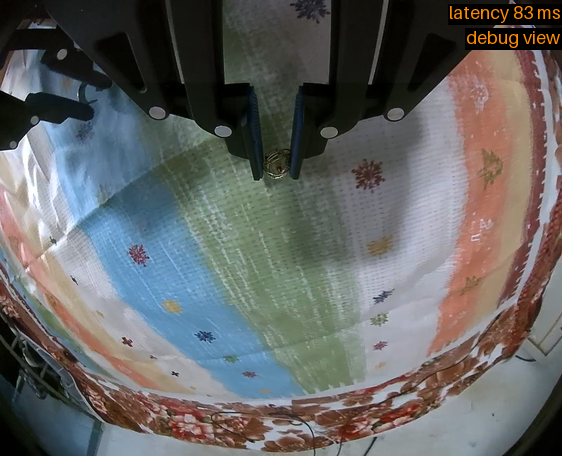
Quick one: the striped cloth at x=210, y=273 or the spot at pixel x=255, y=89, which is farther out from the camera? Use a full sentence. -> Out of the spot at pixel x=255, y=89 and the striped cloth at x=210, y=273, the one further from the camera is the striped cloth at x=210, y=273.
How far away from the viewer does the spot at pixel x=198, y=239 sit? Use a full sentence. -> The camera is separated from the spot at pixel x=198, y=239 by 151 mm.
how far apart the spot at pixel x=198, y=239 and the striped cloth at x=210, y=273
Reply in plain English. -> Straight-line distance, the spot at pixel x=198, y=239 to the striped cloth at x=210, y=273: 31 mm.
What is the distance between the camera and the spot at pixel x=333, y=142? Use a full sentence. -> The camera sees the spot at pixel x=333, y=142 at a depth of 122 mm.
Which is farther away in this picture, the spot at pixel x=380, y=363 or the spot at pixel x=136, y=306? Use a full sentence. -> Given the spot at pixel x=380, y=363 and the spot at pixel x=136, y=306, the farther one from the lens is the spot at pixel x=380, y=363.
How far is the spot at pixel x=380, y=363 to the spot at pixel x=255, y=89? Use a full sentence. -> The estimated distance from the spot at pixel x=255, y=89 to the spot at pixel x=380, y=363 is 364 mm.
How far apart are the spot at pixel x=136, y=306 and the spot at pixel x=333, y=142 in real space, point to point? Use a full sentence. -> As the crow flies, the spot at pixel x=136, y=306 to the spot at pixel x=333, y=142 is 240 mm.
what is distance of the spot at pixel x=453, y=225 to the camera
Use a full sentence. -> Measured from the camera, the spot at pixel x=453, y=225 is 145 mm away.
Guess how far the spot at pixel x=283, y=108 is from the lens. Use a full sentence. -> The camera is separated from the spot at pixel x=283, y=108 by 113 mm.
